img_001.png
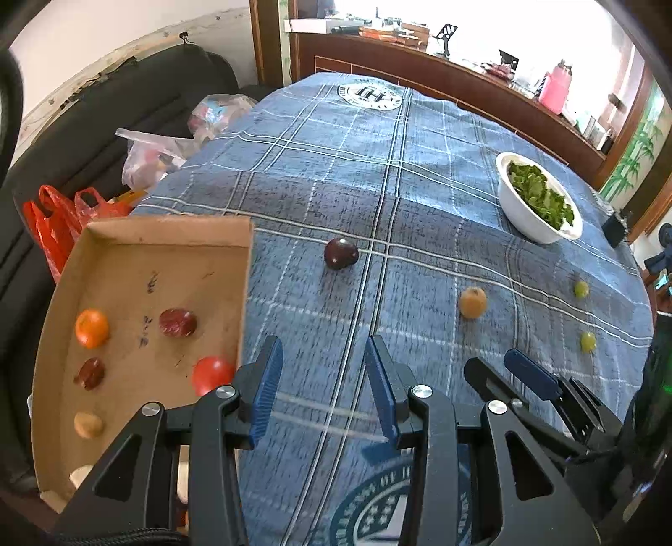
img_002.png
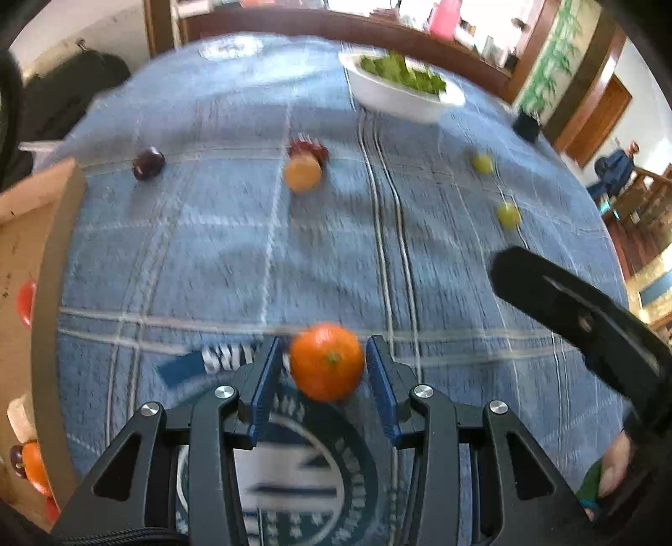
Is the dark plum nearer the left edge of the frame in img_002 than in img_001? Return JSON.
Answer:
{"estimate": "yes"}
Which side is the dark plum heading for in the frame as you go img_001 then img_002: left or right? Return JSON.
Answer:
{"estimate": "left"}
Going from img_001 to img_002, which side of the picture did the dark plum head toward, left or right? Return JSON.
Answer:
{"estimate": "left"}
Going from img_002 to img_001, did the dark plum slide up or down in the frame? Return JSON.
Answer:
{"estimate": "down"}
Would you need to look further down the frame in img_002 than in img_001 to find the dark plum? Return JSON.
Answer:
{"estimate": "no"}
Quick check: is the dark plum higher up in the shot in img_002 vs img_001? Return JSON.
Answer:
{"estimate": "yes"}
